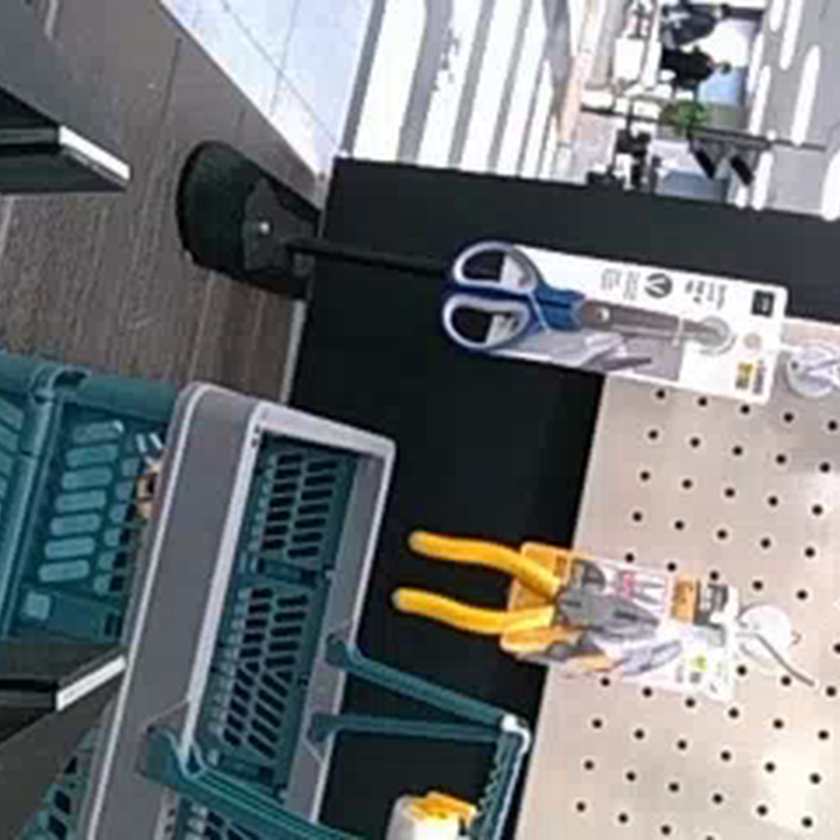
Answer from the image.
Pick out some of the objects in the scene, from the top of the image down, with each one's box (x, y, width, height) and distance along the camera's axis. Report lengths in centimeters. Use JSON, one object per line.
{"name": "blue handled scissors", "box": [441, 242, 291, 112], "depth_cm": 54.8}
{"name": "teal plastic basket", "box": [175, 434, 185, 406], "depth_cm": 44.7}

